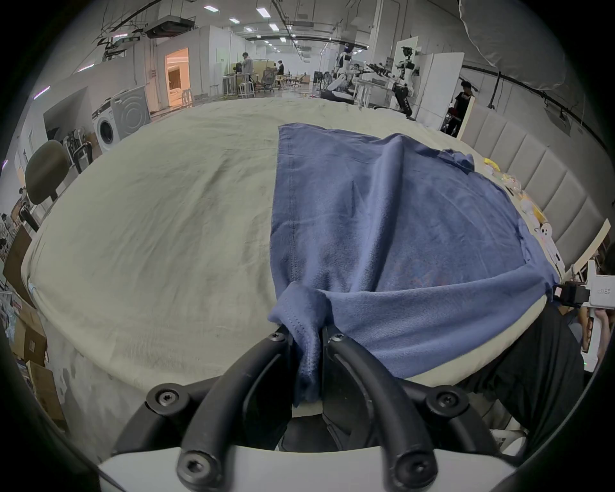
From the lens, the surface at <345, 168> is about 226 mm away.
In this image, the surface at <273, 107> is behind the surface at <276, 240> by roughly 362 mm.
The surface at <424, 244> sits 160 mm from the camera.
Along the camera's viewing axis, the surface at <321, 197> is 184 mm out.
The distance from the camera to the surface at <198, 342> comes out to 92 mm.
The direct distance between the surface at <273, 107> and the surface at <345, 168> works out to 505 mm.
